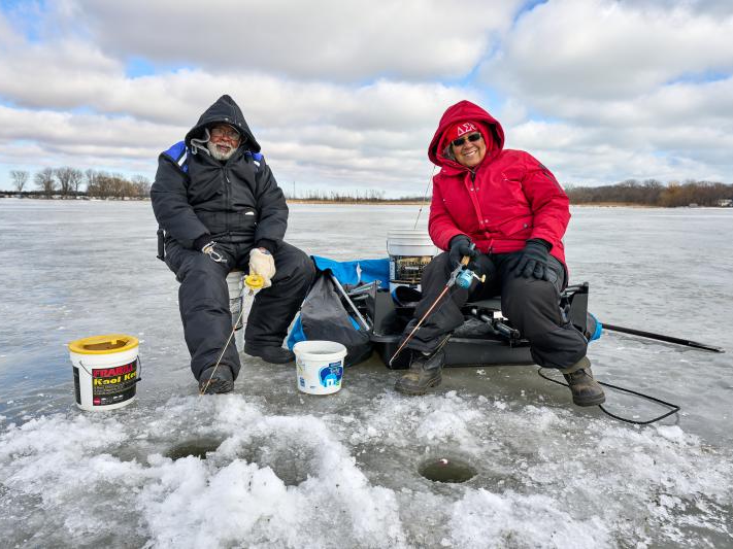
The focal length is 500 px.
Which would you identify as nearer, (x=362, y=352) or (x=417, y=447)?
(x=417, y=447)

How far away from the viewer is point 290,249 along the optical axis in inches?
121

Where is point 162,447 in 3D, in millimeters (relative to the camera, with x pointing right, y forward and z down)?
(-798, 1917, 677)

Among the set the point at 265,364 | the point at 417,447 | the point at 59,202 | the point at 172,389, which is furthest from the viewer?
the point at 59,202

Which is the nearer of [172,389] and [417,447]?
[417,447]

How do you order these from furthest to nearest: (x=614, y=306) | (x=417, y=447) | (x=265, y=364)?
(x=614, y=306) → (x=265, y=364) → (x=417, y=447)

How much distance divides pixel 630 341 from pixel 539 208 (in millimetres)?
1463

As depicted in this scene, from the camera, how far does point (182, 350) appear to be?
10.3ft

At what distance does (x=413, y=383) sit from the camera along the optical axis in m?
2.51

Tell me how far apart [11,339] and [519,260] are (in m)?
3.25

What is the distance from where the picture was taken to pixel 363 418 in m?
2.22

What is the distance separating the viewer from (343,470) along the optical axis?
1702 mm

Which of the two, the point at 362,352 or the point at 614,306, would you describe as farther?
the point at 614,306

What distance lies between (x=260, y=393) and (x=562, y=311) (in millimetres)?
1554

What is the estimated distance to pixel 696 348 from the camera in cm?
333

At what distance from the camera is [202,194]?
292cm

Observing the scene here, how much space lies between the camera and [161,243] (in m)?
3.01

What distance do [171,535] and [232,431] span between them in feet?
2.19

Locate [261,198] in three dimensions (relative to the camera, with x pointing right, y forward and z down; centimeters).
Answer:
(-67, 314, -49)

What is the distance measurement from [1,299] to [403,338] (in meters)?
3.87

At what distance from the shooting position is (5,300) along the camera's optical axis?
4332mm

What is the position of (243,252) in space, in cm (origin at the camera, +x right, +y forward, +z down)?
(-74, 298, -13)

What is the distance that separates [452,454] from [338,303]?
137 cm
